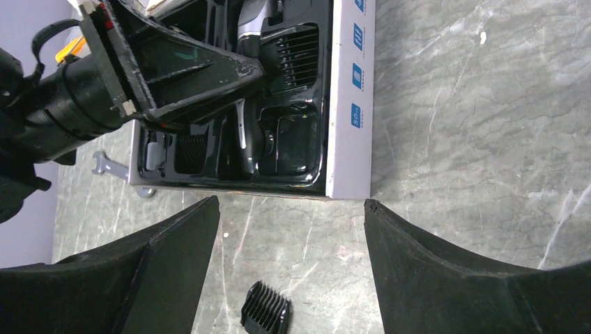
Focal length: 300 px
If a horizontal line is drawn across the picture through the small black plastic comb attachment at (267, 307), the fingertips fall above it.
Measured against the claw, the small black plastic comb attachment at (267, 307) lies left.
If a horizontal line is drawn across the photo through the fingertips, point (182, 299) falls below it.
